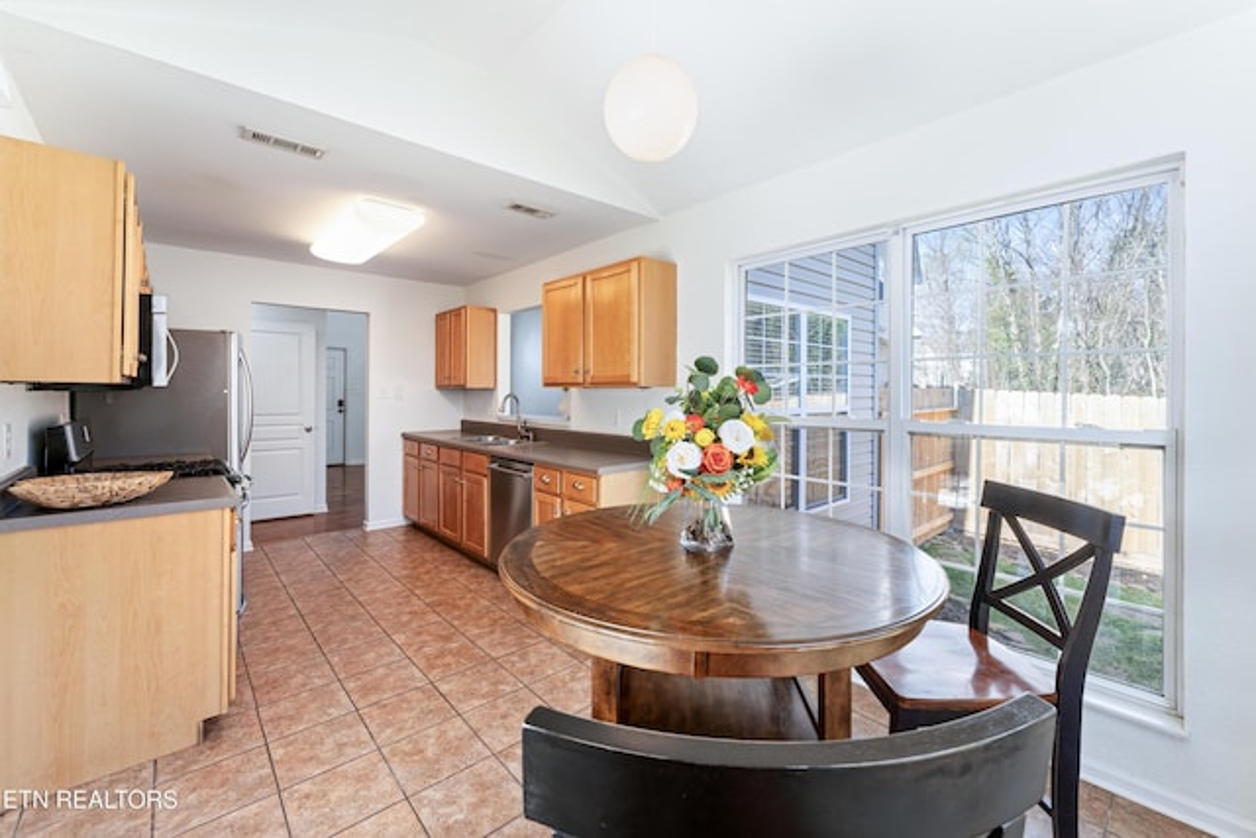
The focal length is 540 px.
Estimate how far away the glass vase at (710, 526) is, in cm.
154.4
